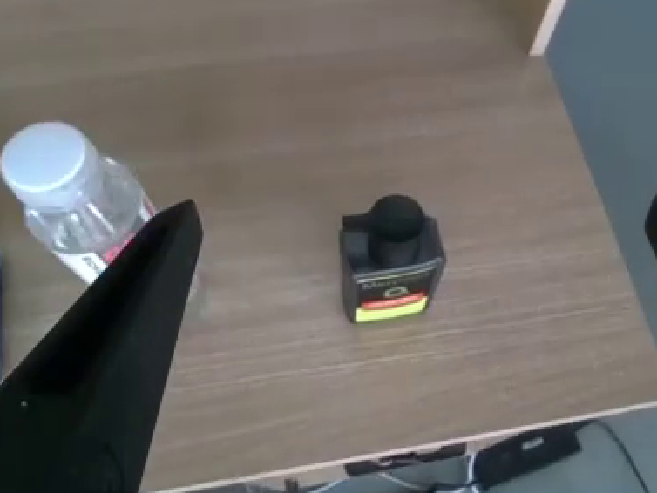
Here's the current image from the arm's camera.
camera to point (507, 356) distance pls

412 mm

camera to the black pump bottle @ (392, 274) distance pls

350 mm

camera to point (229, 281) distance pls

430 mm

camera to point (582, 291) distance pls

435 mm

